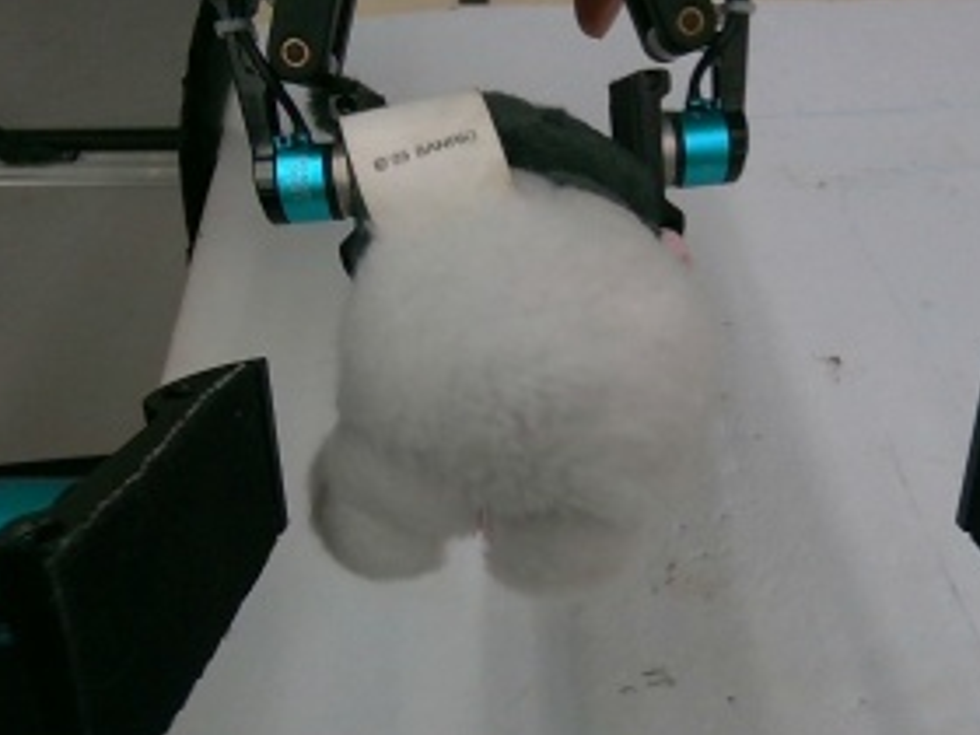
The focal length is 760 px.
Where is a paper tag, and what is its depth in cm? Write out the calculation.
Pixel: (421, 145)
Edge pixels: (354, 174), (498, 145)
Span in the image = sqrt((498 - 354)^2 + (174 - 145)^2) = 147 px
True span ≈ 1.7 cm
Distance from the camera = focal length * true span / span in the image = 760 * 1.7 / 147 = 8.8 cm
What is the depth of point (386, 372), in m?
0.08
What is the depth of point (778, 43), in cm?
46.6
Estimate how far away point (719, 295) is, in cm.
32.2
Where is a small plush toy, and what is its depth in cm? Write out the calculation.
Pixel: (519, 435)
Edge pixels: (343, 316), (713, 395)
Span in the image = sqrt((713 - 343)^2 + (395 - 316)^2) = 378 px
True span ≈ 4.3 cm
Distance from the camera = focal length * true span / span in the image = 760 * 4.3 / 378 = 8.6 cm
